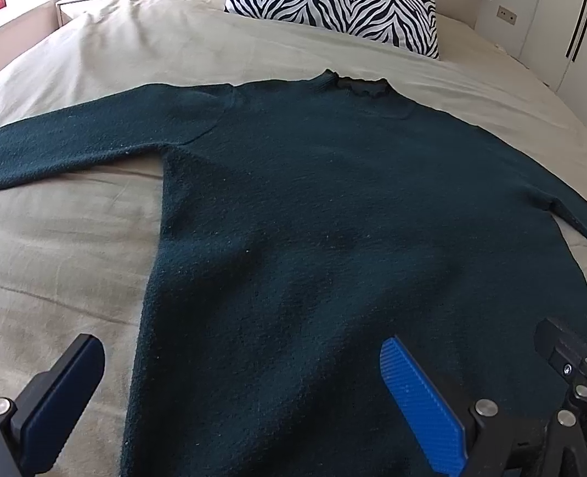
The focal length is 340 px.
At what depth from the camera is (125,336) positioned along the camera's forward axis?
179mm

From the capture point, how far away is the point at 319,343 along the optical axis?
0.200 metres

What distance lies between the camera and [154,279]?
8.08 inches

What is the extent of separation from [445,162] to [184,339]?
0.347 m

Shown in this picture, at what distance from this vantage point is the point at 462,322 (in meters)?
0.232

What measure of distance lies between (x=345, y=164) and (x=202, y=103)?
0.576 feet

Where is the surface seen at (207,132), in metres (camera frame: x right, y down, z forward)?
(-0.084, -0.107, 0.316)

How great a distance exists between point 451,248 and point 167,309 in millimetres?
239

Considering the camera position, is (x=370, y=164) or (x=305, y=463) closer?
(x=305, y=463)

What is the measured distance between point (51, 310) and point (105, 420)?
8.3 centimetres

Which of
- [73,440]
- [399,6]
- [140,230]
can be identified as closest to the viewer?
[73,440]

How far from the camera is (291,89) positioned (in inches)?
16.16

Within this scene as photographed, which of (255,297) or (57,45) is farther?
(57,45)

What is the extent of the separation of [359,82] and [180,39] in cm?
33.4

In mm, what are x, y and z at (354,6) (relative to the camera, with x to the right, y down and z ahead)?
(180, -584, 698)

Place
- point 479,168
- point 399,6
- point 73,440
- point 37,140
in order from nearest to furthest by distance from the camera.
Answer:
point 73,440 < point 37,140 < point 479,168 < point 399,6

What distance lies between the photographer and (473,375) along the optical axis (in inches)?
8.05

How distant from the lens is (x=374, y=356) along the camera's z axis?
202 millimetres

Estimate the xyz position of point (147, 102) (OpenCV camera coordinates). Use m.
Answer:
(-0.164, -0.160, 0.339)

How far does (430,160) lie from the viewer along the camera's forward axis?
365 millimetres

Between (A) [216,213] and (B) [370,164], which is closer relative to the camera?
(A) [216,213]

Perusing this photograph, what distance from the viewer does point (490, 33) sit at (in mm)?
1564

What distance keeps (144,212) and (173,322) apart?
0.325 feet
